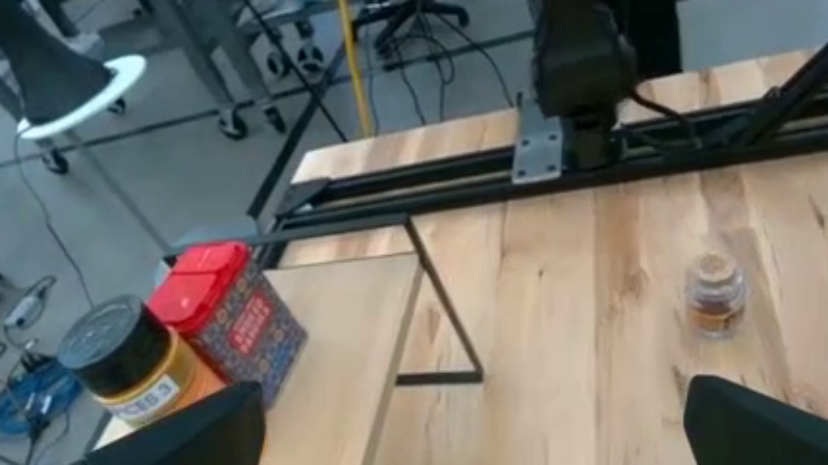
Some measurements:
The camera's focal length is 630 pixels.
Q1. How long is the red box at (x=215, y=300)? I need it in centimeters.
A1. ~9.0 centimeters.

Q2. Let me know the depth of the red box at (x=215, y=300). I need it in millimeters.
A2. ~328 millimeters.

